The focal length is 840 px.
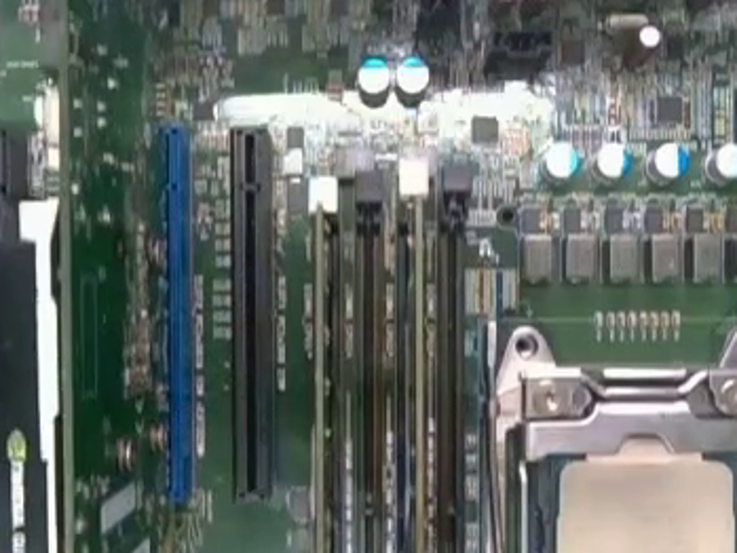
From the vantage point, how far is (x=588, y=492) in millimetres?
200

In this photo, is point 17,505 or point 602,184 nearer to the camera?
point 17,505

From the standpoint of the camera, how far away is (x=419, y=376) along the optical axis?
0.679ft

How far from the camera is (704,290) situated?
8.20 inches

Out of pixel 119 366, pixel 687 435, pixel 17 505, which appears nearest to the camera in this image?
pixel 17 505

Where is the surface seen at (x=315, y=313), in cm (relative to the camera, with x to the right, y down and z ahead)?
(-1.3, 0.9, 20.9)

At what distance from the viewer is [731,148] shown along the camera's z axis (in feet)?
0.663

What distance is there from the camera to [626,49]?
0.210m

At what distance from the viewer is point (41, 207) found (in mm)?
149

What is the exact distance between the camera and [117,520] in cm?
15.9

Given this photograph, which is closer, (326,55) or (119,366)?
(119,366)

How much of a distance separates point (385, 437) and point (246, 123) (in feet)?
0.281

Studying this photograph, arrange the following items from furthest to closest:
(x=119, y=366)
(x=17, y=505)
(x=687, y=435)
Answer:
(x=687, y=435) → (x=119, y=366) → (x=17, y=505)

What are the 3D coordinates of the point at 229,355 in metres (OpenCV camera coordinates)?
(-0.035, 0.020, 0.209)

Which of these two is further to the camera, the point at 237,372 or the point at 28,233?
the point at 237,372

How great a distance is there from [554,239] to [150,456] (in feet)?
0.358

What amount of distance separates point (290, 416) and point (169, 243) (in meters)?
0.051

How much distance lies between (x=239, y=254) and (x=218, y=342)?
2.3 cm

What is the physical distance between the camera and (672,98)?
210 mm

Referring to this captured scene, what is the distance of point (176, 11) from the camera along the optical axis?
8.42 inches

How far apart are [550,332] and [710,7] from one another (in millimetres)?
91

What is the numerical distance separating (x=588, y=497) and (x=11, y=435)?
0.431 ft

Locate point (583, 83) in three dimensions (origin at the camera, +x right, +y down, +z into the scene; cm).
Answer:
(5.4, -4.8, 21.1)
